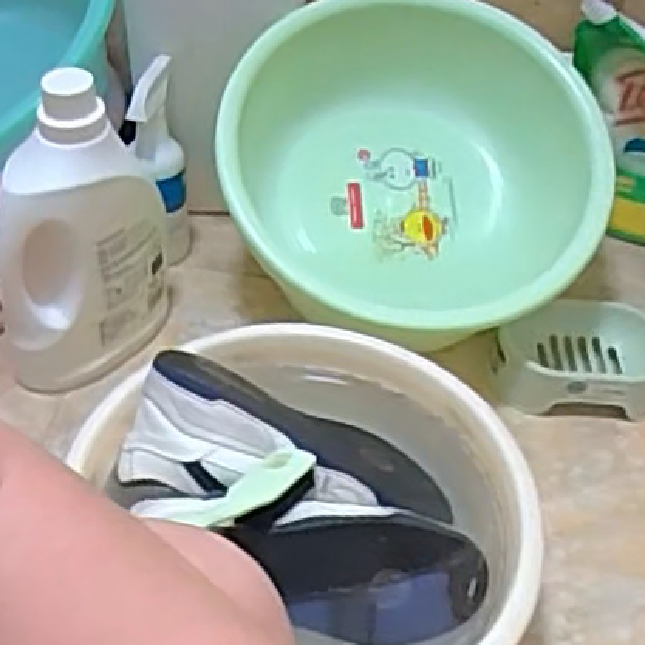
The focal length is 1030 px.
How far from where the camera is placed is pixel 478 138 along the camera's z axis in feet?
3.645

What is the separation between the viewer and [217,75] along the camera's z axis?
1000mm

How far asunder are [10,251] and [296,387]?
0.288m

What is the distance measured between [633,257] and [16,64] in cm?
72.0

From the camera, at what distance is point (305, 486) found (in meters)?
0.781

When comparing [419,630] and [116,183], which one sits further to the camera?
[116,183]

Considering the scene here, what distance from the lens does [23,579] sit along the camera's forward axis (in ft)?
0.959

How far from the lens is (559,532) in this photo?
92.8 cm

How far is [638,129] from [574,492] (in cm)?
42.5

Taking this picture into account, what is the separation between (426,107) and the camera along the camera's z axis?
111.5 centimetres

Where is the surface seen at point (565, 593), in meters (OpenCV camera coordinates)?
(0.192, 0.214, 0.888)

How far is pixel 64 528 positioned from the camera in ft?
1.006

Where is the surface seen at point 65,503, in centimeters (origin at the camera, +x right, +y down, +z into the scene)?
(-7.8, 5.4, 31.2)

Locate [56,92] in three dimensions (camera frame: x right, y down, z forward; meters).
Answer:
(-0.226, -0.196, 0.839)

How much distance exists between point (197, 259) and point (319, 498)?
1.488 feet

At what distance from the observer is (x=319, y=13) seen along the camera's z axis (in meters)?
1.034

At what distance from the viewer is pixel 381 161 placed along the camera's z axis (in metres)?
1.122

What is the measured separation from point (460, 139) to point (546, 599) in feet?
1.571

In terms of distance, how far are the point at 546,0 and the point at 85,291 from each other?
623 mm
